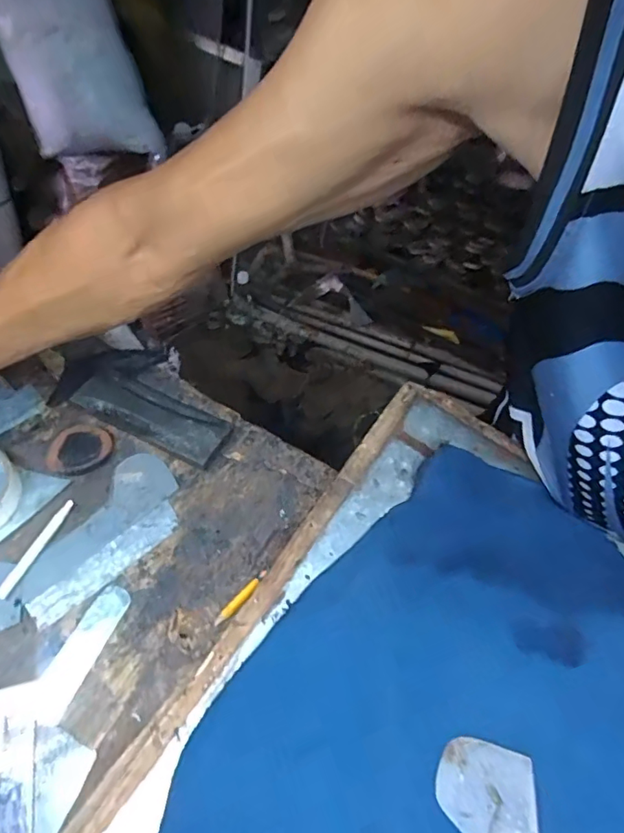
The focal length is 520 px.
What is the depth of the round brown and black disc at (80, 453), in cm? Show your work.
Edge pixels: (46, 450), (114, 450)
Actual size across the line of sight ~ 6.2 cm
Size in pixels = 114 - 46 = 68 px
Distance from the camera = focal length * actual size / size in pixels = 520 * 6.2 / 68 = 47.4 cm
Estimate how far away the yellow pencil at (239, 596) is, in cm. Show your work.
Edge pixels: (215, 624), (265, 574)
Actual size across the line of sight ~ 5.7 cm
Size in pixels = sqrt((265 - 215)**2 + (624 - 574)**2) = 71 px
Distance from the camera = focal length * actual size / size in pixels = 520 * 5.7 / 71 = 41.7 cm
